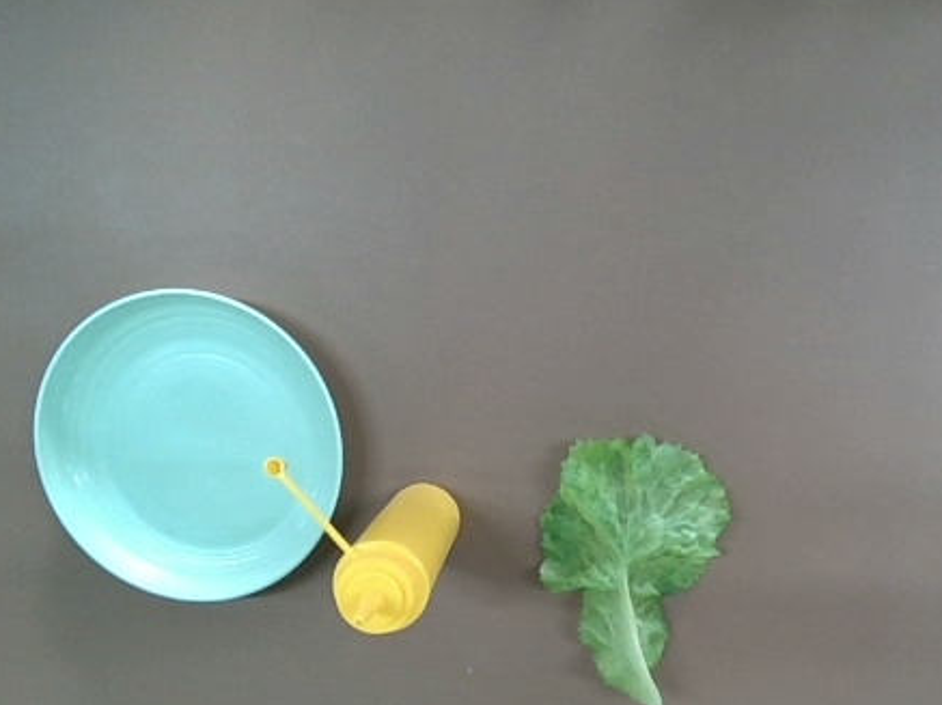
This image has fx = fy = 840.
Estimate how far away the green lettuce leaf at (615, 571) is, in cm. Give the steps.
True size ~ 14.0 cm
Opposite edges: (588, 646), (664, 442)
Apparent size = sqrt((664 - 588)**2 + (646 - 442)**2) = 218 px
Distance = focal length * true size / apparent size = 840 * 14.0 / 218 = 53.9 cm
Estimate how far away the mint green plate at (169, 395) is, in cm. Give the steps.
True size ~ 19.8 cm
Opposite edges: (188, 289), (188, 600)
Apparent size = 600 - 289 = 311 px
Distance = focal length * true size / apparent size = 840 * 19.8 / 311 = 53.5 cm
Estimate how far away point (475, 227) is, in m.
0.51
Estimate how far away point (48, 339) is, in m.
0.54
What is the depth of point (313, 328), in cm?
52.8
